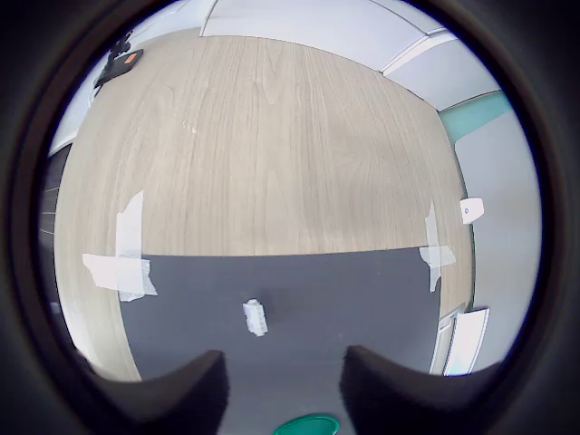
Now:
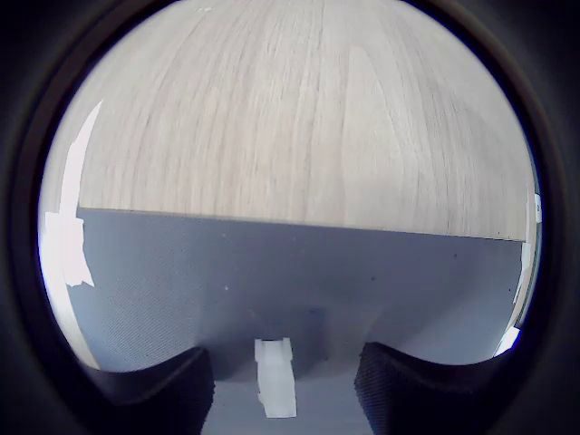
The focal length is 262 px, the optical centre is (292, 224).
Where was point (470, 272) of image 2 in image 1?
[345, 270]
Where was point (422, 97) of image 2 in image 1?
[304, 190]
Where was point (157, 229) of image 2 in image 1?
[199, 263]
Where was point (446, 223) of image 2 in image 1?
[318, 249]
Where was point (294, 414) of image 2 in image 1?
[266, 331]
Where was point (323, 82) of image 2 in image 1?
[255, 198]
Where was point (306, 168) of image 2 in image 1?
[252, 236]
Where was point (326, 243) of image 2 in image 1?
[263, 262]
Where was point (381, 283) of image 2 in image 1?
[288, 276]
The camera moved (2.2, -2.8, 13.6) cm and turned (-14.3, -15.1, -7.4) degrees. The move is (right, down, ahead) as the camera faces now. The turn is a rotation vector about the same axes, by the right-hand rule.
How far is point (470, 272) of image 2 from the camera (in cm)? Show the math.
Same point in image 1: (345, 270)
Lens distortion: too large to triangulate
Depth by eye ≈ 9.1 cm
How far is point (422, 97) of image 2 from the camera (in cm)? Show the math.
Same point in image 1: (304, 190)
Lens distortion: too large to triangulate
Depth by eye ≈ 8.3 cm
